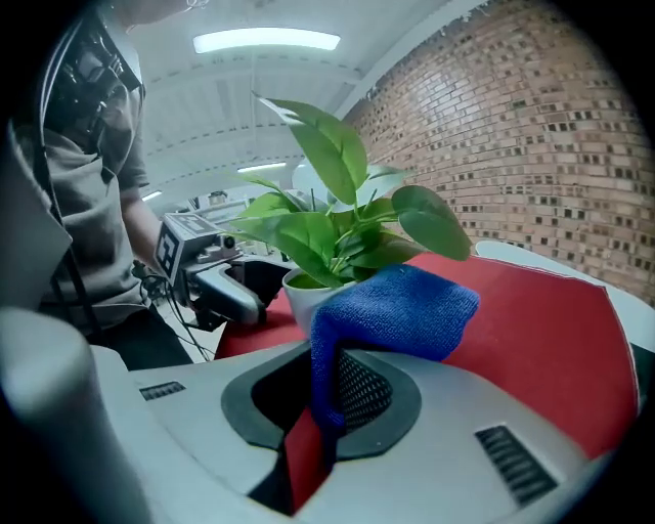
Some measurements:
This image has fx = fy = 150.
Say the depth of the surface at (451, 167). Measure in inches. 38.6 inches from the camera.
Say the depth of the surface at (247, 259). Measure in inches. 9.0 inches from the camera.
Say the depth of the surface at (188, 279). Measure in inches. 5.9 inches from the camera.
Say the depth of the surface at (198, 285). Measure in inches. 5.8 inches from the camera.
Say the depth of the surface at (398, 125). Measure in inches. 50.6 inches from the camera.
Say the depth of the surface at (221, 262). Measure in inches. 7.3 inches from the camera.
